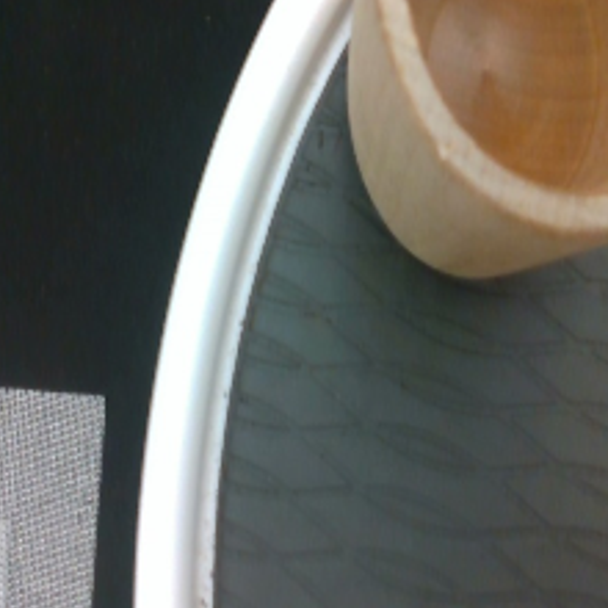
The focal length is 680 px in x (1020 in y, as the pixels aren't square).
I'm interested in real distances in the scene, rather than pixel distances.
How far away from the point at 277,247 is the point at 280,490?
0.127 feet

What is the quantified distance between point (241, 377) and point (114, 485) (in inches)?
7.79

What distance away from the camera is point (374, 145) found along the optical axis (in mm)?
128

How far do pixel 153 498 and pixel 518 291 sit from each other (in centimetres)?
9.2

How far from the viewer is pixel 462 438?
0.16 metres

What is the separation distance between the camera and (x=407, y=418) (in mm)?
162

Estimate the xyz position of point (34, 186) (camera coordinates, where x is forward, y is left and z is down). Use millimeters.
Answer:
(351, 137, -40)

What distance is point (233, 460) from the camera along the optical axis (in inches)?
6.33

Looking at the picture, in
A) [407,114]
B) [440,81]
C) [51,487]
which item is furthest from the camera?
[51,487]

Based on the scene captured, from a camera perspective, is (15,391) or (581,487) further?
(15,391)

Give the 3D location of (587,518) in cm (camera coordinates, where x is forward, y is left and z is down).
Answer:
(16.1, -6.7, 3.4)

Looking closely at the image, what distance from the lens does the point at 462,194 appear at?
0.10m

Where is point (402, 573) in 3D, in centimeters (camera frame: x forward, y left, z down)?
(16.0, -2.3, 4.2)

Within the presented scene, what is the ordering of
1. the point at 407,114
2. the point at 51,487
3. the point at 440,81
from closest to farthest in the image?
the point at 407,114 → the point at 440,81 → the point at 51,487

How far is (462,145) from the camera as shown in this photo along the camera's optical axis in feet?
0.31

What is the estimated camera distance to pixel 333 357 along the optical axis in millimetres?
163

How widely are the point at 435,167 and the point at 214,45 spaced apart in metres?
0.27

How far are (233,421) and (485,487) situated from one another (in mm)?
61

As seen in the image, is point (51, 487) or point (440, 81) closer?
point (440, 81)

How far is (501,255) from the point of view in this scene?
0.12 meters

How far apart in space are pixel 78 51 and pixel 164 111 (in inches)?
1.95

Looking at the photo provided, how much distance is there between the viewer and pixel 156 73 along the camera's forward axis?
35.4 cm
